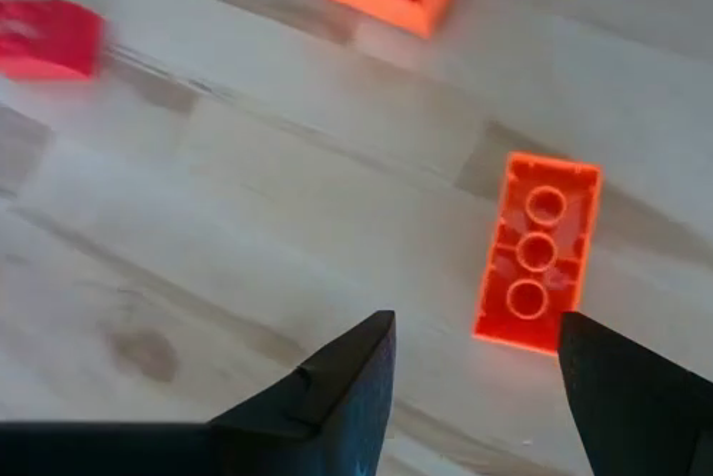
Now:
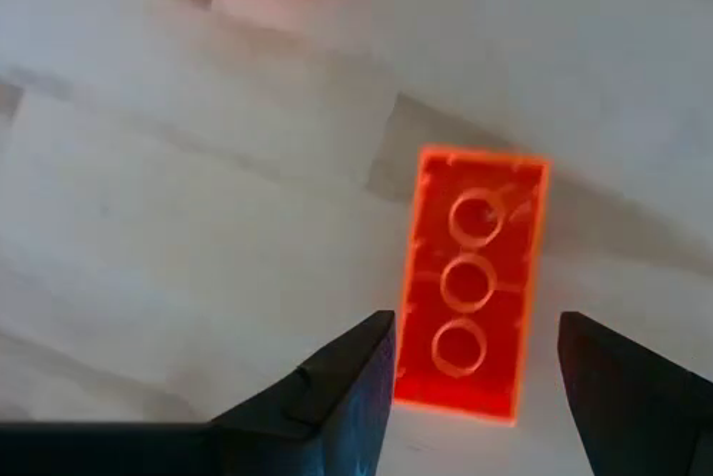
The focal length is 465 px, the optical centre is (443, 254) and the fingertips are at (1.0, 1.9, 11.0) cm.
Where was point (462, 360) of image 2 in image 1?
[529, 307]
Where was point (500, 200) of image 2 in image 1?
[564, 195]
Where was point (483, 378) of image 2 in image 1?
[544, 321]
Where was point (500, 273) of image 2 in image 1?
[561, 247]
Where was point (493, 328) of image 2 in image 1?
[554, 286]
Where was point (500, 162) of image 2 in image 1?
[566, 167]
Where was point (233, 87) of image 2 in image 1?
[358, 104]
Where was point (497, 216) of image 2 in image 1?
[561, 206]
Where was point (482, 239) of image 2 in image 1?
[549, 222]
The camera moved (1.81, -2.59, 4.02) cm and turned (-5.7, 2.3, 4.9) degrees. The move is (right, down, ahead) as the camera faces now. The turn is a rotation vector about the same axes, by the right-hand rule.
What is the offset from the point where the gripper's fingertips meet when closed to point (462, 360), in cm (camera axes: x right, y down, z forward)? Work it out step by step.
Match in image 1: (529, 307)
Lens distortion: small
With the camera's turn undone = (529, 307) rotated by (5.7, -2.3, -4.9) degrees = (512, 254)
Disparity in y = 254 - 360 = -106 px
Pixels from centre = 254 - 254 = 0 px
Depth = (focal length × move down - pixels from centre × move ahead) / disparity = (465 × (-2.59) - 0 × 4.02) / (-106) = (-1204.35 - 0) / (-106) = -1204.35 / (-106) = 11.4 cm
Right of the camera = (x - centre x) × depth / focal length = (462 - 443) × 11.4 / 465 = 0.5 cm
Down from the camera = (y - centre y) × depth / focal length = (360 - 254) × 11.4 / 465 = 2.6 cm
From the fingertips = (right, down, depth) - fingertips = (0.5, 2.6, 11.4) - (1.0, 1.9, 11.0) = (-0.5, 0.7, 0.4) cm
Would closing now pinch that exact spot? yes
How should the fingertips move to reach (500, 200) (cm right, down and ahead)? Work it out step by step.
Match in image 1: (564, 195)
Lens distortion: small
With the camera's turn undone = (564, 195) rotated by (5.7, -2.3, -4.9) degrees = (539, 139)
Disparity in y = 139 - 200 = -61 px
Pixels from centre = 139 - 254 = -115 px
Depth = (focal length × move down - pixels from centre × move ahead) / disparity = (465 × (-2.59) - (-115) × 4.02) / (-61) = (-1204.35 - (-462.3)) / (-61) = -742.05 / (-61) = 12.2 cm
Right of the camera = (x - centre x) × depth / focal length = (500 - 443) × 12.2 / 465 = 1.5 cm
Down from the camera = (y - centre y) × depth / focal length = (200 - 254) × 12.2 / 465 = -1.4 cm
From the fingertips = (right, down, depth) - fingertips = (1.5, -1.4, 12.2) - (1.0, 1.9, 11.0) = (0.5, -3.3, 1.2) cm
Would closing now pinch that exact spot? no
